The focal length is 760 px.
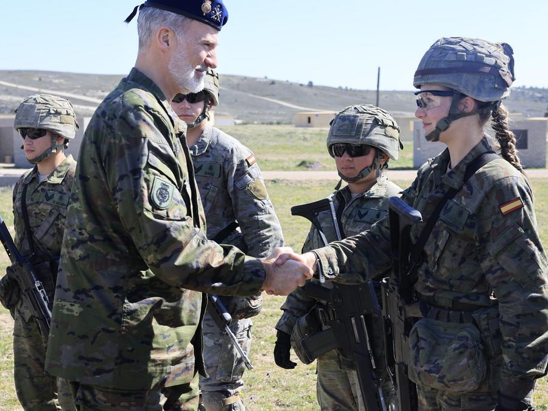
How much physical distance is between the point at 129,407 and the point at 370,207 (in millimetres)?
1958

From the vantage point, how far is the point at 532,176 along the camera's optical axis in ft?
95.0

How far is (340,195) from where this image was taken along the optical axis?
4674 millimetres

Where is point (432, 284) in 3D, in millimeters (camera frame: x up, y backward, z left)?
(-347, -3333, -701)

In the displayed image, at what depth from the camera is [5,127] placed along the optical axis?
118ft

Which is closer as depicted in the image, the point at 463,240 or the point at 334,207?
the point at 463,240

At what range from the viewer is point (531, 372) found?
2.98 m

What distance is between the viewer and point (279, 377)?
23.2 feet

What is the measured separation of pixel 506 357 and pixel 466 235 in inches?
20.7

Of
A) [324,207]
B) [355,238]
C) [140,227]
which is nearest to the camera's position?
[140,227]

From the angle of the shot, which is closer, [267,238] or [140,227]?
[140,227]

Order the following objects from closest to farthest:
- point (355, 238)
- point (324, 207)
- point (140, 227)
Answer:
point (140, 227) → point (355, 238) → point (324, 207)

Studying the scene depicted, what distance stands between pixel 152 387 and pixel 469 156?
168 cm

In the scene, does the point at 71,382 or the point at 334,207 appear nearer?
the point at 71,382

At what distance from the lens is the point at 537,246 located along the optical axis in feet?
10.2

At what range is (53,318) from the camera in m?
3.13

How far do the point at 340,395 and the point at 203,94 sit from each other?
2.04 m

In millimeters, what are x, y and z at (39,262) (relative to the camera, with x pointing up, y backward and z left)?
(-380, -5110, 1555)

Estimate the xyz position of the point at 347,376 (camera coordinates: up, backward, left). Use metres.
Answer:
(-1.00, -4.43, -0.43)

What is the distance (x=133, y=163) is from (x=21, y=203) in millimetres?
2569

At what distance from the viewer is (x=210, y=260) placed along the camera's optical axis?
117 inches

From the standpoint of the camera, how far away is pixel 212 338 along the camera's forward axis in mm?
4759

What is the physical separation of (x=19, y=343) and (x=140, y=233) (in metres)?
2.63
